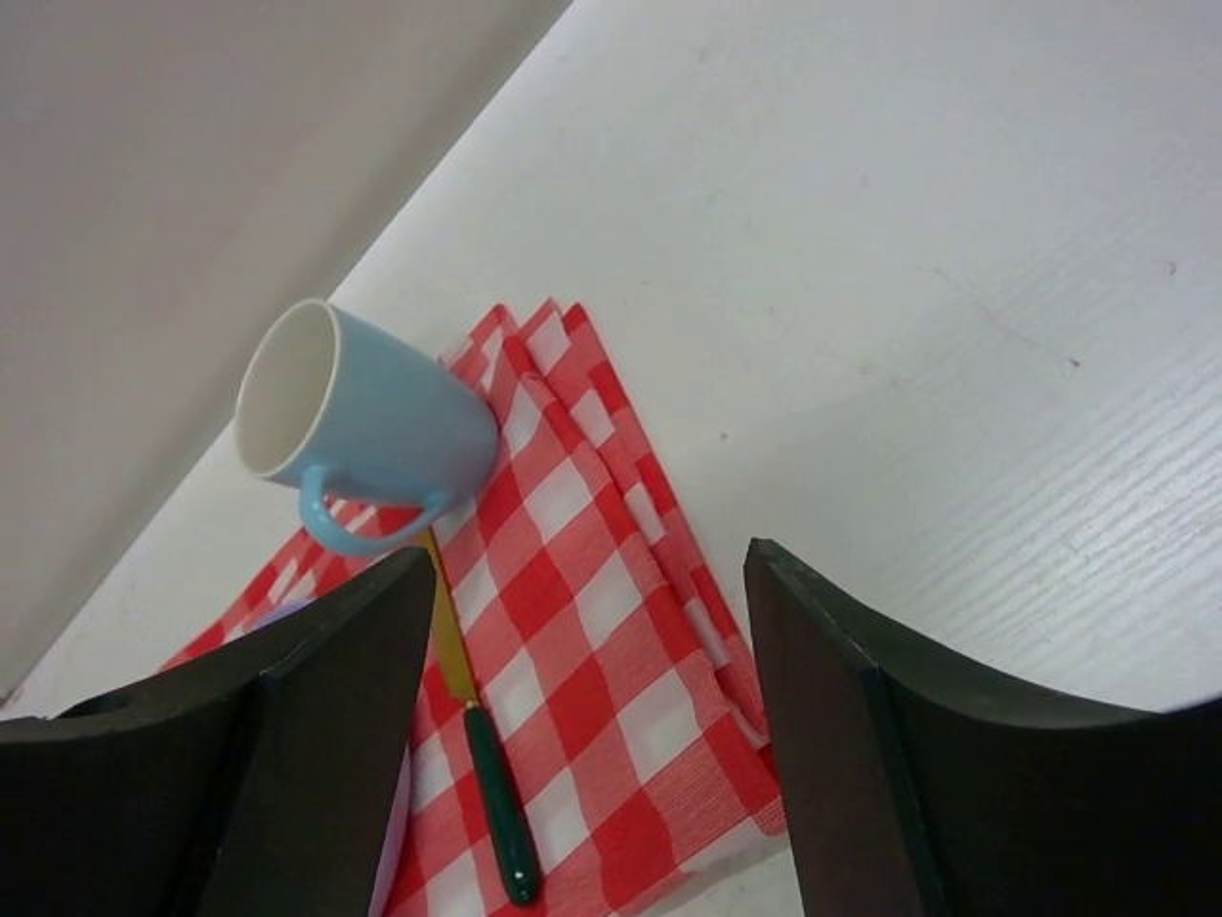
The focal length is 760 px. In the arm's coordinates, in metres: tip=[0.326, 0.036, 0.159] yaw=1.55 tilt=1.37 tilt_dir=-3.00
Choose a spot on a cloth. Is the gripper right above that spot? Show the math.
Cloth: pixel (613, 667)
Going straight down, the gripper lands at: (865, 657)
Offset right in the picture ≈ -0.092 m
Offset up in the picture ≈ 0.005 m
Picture right, in the arm's axes = (cos(yaw), sin(yaw)) = (cos(1.55), sin(1.55)) = (0.021, 1.000)
Picture up, in the arm's axes = (-sin(yaw), cos(yaw)) = (-1.000, 0.021)
Move = offset right × picture right + offset up × picture up = -0.092 × (0.021, 1.000) + 0.005 × (-1.000, 0.021) = (-0.007, -0.092) m
New position = tip + move = (0.326, 0.036) + (-0.007, -0.092) = (0.319, -0.056) m
Distance to move = √((-0.007)² + (-0.092)²) = 0.092 m
Lined up (within 0.02 m)? 0.092 ≥ 0.02, so no
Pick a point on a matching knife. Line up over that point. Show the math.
Matching knife: pixel (520, 868)
Going straight down, the gripper lands at: (865, 657)
Offset right in the picture ≈ -0.137 m
Offset up in the picture ≈ -0.065 m
Picture right, in the arm's axes = (cos(yaw), sin(yaw)) = (cos(1.55), sin(1.55)) = (0.021, 1.000)
Picture up, in the arm's axes = (-sin(yaw), cos(yaw)) = (-1.000, 0.021)
Move = offset right × picture right + offset up × picture up = -0.137 × (0.021, 1.000) + (-0.065) × (-1.000, 0.021) = (0.062, -0.138) m
New position = tip + move = (0.326, 0.036) + (0.062, -0.138) = (0.388, -0.102) m
Distance to move = √(0.062² + (-0.138)²) = 0.151 m
Lined up before the move (within 0.02 m)? 0.151 ≥ 0.02, so no
